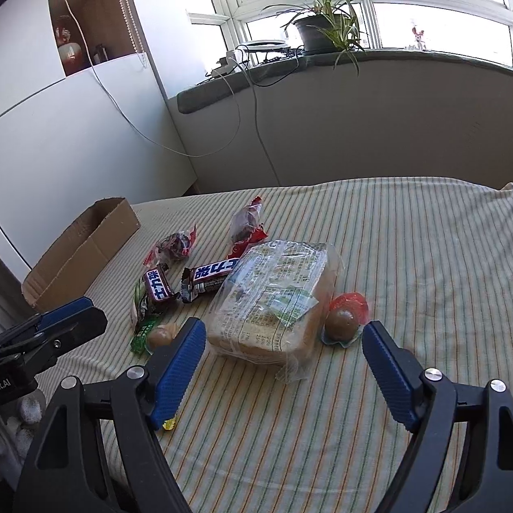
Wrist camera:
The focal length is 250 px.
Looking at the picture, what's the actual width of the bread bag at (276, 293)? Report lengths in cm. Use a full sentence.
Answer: Measured across, the bread bag at (276, 293) comes to 8.7 cm.
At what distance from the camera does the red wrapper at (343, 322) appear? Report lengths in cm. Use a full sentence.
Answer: The red wrapper at (343, 322) has a depth from the camera of 17.8 cm.
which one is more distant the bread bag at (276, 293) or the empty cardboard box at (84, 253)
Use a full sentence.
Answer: Looking at the bread bag at (276, 293) and the empty cardboard box at (84, 253), the one further back is the empty cardboard box.
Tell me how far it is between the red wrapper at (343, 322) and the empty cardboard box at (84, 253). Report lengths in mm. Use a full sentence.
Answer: The straight-line distance between the red wrapper at (343, 322) and the empty cardboard box at (84, 253) is 381 mm.
